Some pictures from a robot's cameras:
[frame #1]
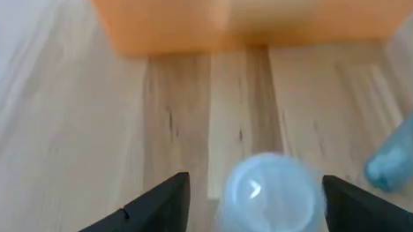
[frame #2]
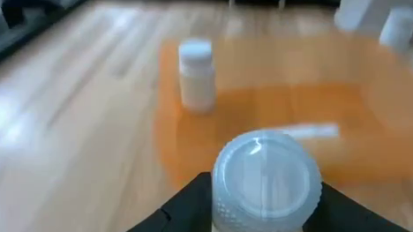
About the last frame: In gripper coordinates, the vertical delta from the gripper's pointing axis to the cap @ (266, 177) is 1.6 centimeters up.
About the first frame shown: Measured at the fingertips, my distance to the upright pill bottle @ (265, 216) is 2.8 centimeters.
